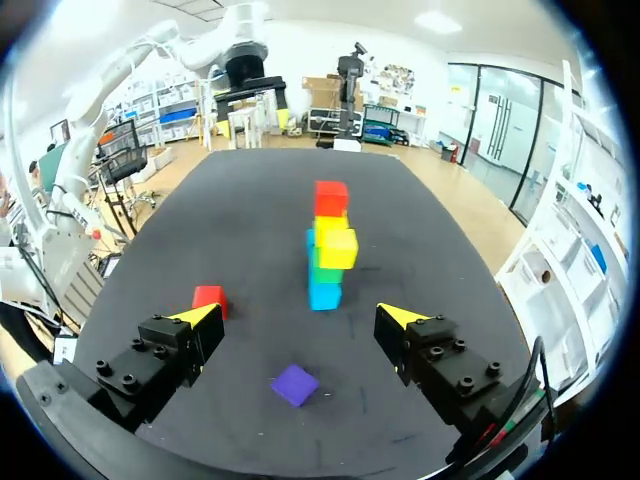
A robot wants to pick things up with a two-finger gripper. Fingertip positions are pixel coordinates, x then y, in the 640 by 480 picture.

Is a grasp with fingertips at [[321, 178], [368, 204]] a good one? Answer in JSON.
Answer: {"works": false, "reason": "misses"}

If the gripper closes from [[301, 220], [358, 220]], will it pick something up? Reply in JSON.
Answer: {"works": true}

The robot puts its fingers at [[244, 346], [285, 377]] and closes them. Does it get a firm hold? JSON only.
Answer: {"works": false, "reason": "finger_hits_object"}

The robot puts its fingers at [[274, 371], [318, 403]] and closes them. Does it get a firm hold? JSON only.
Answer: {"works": true}

